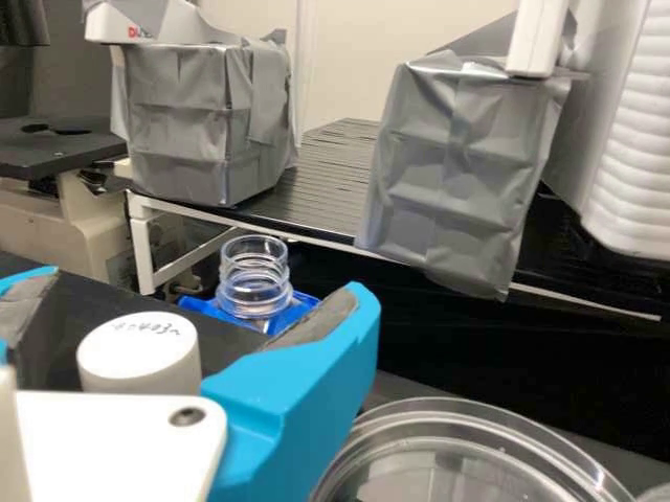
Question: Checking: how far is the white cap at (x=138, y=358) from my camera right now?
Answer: Roughly 14.8 centimeters from the viewpoint.

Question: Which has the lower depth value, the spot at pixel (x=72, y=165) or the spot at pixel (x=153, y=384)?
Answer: The spot at pixel (x=153, y=384) is in front.

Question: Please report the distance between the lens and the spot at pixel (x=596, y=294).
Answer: 27.2 centimeters.

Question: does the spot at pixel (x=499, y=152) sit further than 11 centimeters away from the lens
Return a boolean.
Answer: true

